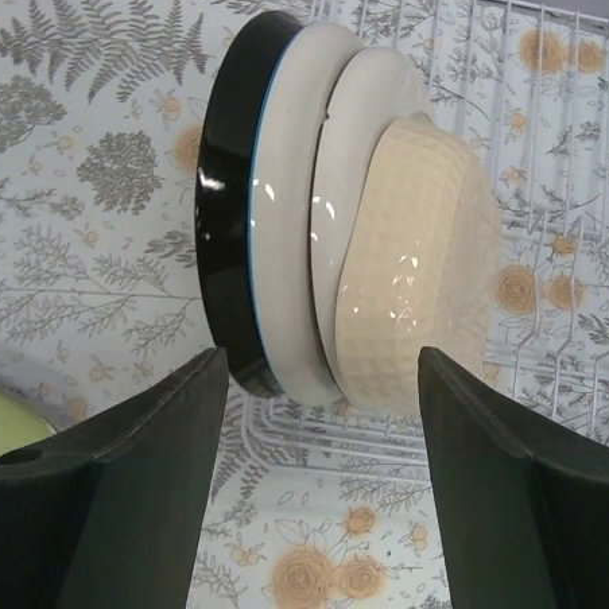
Operator: What's the straight-line gap from fingertip to the rack located at (x=593, y=387), in cm?
Robot: 33.9
Operator: The white plate located at (x=313, y=63) — how far ahead of the fingertips along the approach axis, in cm?
Robot: 13.7
Operator: The dark plate located at (x=240, y=89): how far in front of the fingers, along the direction the hand points, in cm?
Robot: 11.3
Operator: distance left right from fingers to the dark plate located at (x=240, y=89), in cm?
Robot: left by 3.3
Operator: How far left/right must the TCP travel to sit in line with the white plate located at (x=313, y=63), in cm?
Robot: left by 0.5
